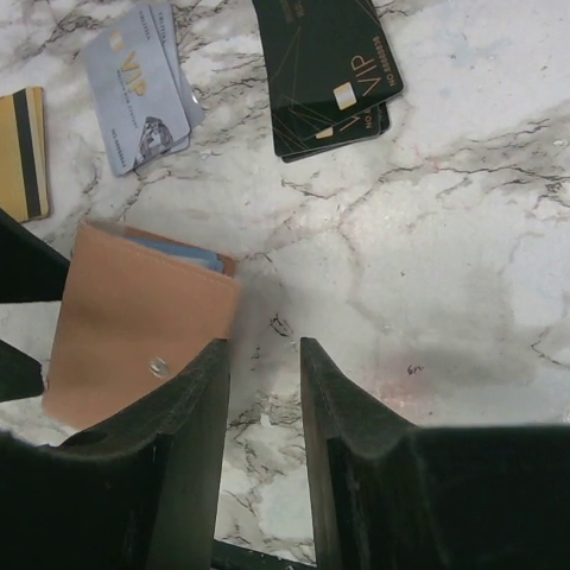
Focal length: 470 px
Measured at the fingertips, my distance to the black card at (x=330, y=64) is 14.9 centimetres.
Lining my fingers up with the brown card holder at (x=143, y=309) takes a sideways move of 5.4 centimetres left.
With respect to the fingers, the silvery-grey card at (x=134, y=89) is located on the left.
Along the gripper's pointing direction, the silvery-grey card at (x=134, y=89) lies ahead of the fingertips by 18.0 centimetres.
The distance from the camera to the brown card holder is 20.1 centimetres.
